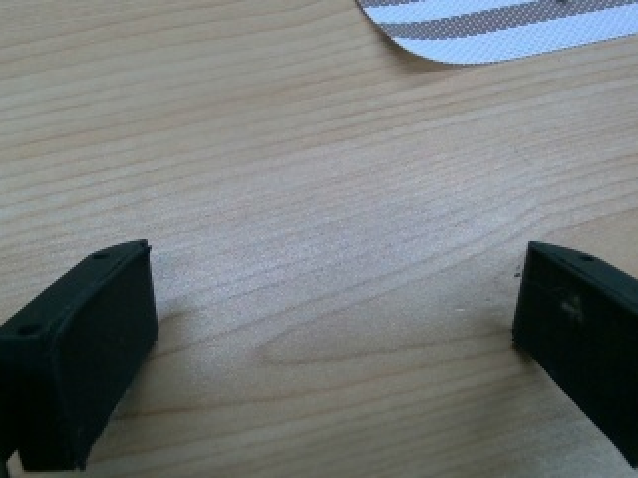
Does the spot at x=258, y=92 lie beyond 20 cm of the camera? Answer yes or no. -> No.
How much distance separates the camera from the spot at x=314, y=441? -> 9.1 cm.
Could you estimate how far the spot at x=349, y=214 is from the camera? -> 11.7 cm.
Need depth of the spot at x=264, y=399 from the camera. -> 9.4 cm.
